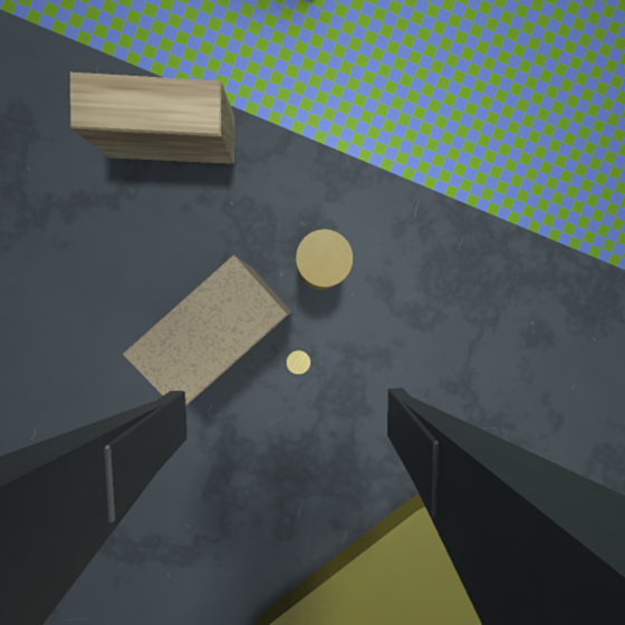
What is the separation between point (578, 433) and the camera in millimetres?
205

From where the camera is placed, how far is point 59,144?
0.180 metres

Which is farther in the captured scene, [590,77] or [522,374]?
[590,77]

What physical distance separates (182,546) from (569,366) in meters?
0.363

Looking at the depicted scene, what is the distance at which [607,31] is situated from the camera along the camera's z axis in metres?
1.032

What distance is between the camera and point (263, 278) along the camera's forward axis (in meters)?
0.190

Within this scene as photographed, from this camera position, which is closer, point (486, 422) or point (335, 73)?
point (486, 422)

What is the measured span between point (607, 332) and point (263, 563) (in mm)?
355

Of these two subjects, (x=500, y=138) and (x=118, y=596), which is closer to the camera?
(x=118, y=596)

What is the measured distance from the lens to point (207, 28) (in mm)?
971

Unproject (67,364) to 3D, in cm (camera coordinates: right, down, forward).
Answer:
(-19.5, 4.1, 18.7)

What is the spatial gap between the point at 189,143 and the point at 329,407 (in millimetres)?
223

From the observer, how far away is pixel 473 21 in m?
1.009

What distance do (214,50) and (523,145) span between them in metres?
1.388

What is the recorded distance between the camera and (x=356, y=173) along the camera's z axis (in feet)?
0.622

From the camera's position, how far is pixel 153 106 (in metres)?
0.151

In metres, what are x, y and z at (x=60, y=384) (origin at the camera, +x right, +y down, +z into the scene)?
(-0.201, 0.058, 0.188)
